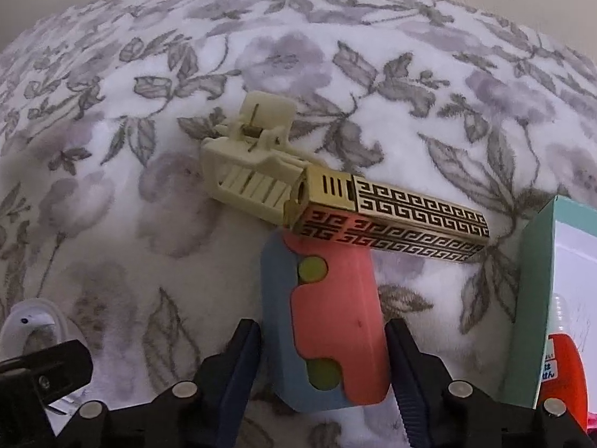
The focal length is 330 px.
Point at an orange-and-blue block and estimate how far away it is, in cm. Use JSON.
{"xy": [323, 321], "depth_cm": 10.8}
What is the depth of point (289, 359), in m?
0.104
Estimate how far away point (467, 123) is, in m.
0.169
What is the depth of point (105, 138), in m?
0.176
